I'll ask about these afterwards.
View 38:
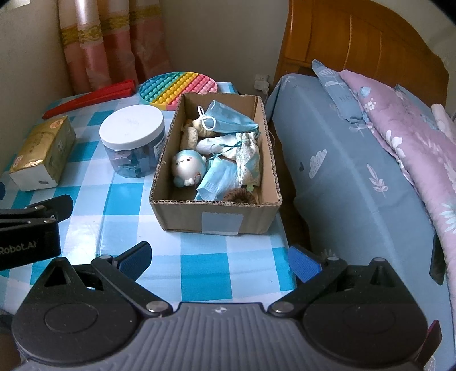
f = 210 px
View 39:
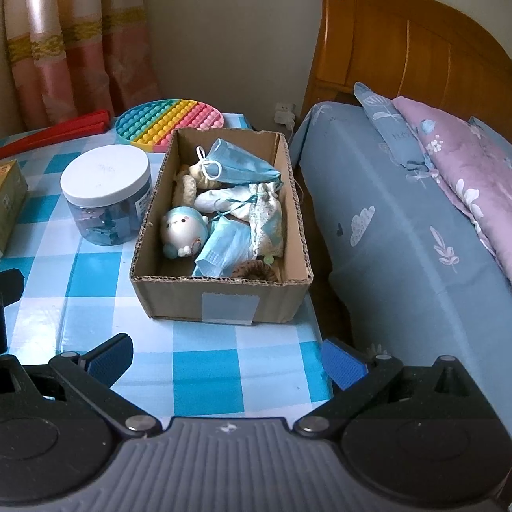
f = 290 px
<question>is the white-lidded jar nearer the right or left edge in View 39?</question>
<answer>Left.</answer>
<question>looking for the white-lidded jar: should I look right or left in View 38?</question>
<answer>Left.</answer>
